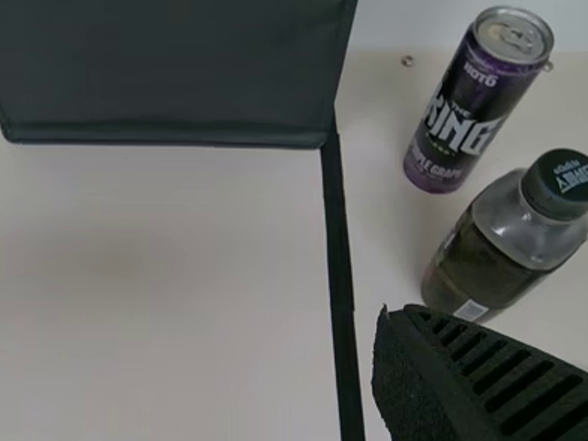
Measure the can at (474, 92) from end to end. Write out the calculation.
Real size ≈ 15.4 cm
Edge pixels: (412, 180), (531, 13)
Size in pixels = sqrt((531 - 412)^2 + (180 - 13)^2) = 205 px
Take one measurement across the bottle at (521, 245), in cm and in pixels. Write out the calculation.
Real size ≈ 6.3 cm
Edge pixels: (478, 197), (547, 274)
Size in pixels = sqrt((547 - 478)^2 + (274 - 197)^2) = 103 px
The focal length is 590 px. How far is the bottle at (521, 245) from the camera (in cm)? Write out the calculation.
Depth = focal length * real size / size in pixels = 590 * 6.3 / 103 = 36.1 cm
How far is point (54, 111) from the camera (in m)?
0.500
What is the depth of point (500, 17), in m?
0.403
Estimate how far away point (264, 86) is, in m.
0.473
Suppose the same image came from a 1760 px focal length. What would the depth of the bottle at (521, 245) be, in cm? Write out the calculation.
Depth = focal length * real size / size in pixels = 1760 * 6.3 / 103 = 107.7 cm
